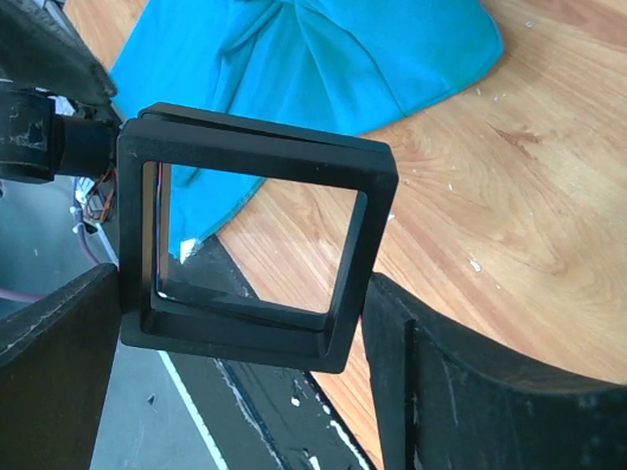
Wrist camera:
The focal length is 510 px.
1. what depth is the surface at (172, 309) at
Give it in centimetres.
About 14.3 centimetres
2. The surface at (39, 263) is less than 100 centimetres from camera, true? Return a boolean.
True
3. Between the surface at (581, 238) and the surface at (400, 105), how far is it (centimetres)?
About 12.1 centimetres
